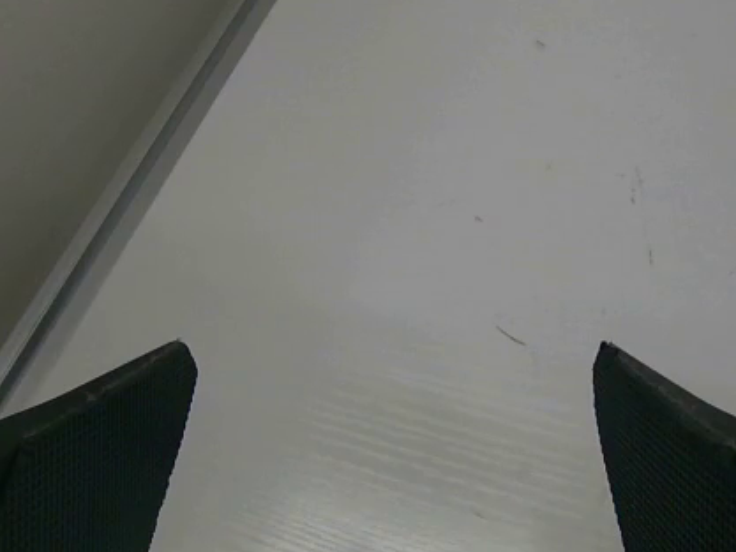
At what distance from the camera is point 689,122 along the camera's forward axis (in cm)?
30.4

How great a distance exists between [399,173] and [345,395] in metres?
0.108

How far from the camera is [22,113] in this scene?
1.086 feet

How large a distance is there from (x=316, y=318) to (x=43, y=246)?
0.544ft

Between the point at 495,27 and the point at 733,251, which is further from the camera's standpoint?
the point at 495,27

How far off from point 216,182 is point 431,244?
109 millimetres

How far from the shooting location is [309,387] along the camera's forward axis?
262 millimetres

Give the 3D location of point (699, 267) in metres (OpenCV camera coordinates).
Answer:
(0.131, -0.003, 0.264)

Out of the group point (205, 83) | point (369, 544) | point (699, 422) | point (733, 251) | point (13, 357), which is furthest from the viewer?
point (205, 83)

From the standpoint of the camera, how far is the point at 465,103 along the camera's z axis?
0.330 m

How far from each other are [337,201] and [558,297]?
0.346 feet

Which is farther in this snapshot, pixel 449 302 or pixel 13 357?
pixel 13 357

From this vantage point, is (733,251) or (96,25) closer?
(733,251)

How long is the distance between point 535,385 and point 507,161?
0.108m

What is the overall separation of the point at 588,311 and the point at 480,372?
0.049 meters

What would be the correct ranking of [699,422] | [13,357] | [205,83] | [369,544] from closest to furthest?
1. [699,422]
2. [369,544]
3. [13,357]
4. [205,83]

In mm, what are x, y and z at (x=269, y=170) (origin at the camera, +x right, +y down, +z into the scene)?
(-45, -49, 327)

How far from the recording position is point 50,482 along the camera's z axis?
0.312ft

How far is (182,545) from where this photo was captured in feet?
0.780

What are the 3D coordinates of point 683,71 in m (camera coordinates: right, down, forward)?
(0.152, -0.098, 0.322)

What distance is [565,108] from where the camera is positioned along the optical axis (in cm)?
31.9

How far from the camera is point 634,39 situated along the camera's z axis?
338 millimetres

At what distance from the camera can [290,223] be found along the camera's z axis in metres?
0.307
